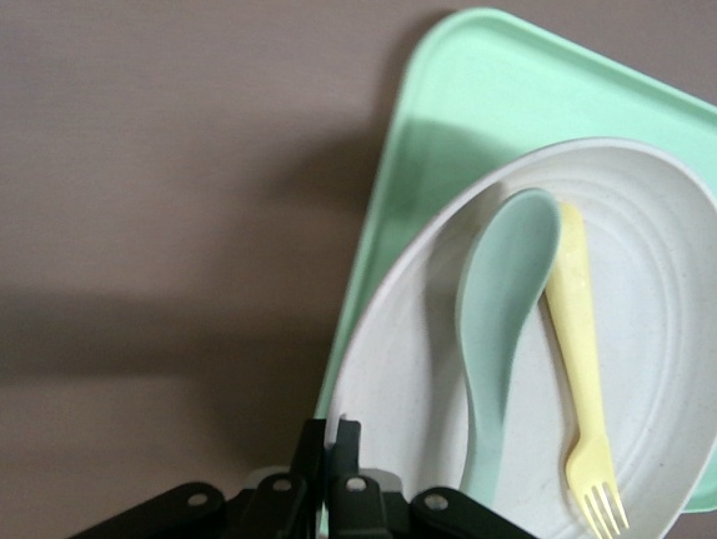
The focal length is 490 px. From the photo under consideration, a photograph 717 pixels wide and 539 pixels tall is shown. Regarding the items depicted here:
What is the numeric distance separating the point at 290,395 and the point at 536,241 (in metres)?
0.133

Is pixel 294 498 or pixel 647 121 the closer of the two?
pixel 294 498

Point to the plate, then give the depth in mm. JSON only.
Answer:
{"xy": [668, 292], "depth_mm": 205}

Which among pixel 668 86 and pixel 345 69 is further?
pixel 668 86

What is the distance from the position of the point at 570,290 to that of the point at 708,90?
0.531 ft

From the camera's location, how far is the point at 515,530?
9.9cm

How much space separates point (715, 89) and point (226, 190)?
258 mm

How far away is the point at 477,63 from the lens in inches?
8.20

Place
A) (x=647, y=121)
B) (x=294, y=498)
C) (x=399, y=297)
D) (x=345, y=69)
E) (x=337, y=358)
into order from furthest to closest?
(x=647, y=121) > (x=337, y=358) > (x=345, y=69) > (x=399, y=297) > (x=294, y=498)

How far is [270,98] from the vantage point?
189 mm

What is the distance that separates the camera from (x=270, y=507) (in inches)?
4.13

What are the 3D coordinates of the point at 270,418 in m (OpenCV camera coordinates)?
(-0.042, 0.071, 0.229)

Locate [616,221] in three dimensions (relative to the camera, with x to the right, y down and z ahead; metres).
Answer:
(0.100, -0.018, 0.188)

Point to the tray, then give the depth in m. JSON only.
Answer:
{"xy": [509, 91], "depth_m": 0.217}

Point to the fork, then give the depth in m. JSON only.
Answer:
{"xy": [580, 355], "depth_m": 0.196}

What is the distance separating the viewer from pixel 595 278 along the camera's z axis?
197mm

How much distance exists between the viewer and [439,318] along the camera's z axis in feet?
0.585

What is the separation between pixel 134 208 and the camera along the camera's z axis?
0.607ft

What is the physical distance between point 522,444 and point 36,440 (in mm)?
206

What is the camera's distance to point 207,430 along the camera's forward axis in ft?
0.727
